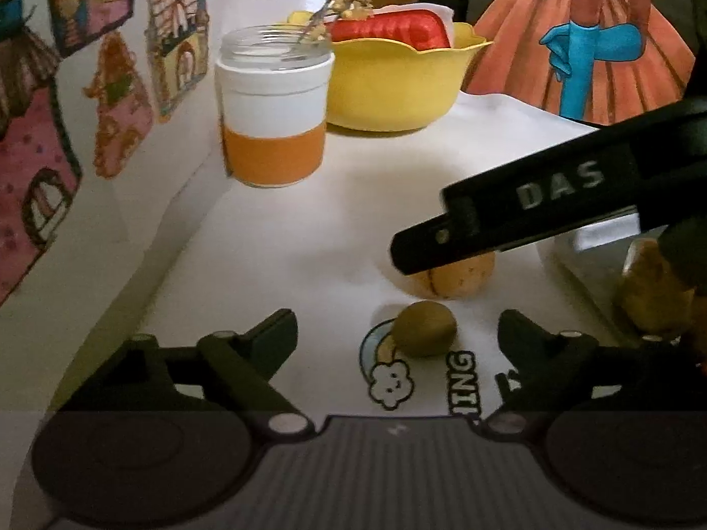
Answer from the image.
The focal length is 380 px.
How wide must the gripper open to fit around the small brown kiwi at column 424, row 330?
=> approx. 0.030 meters
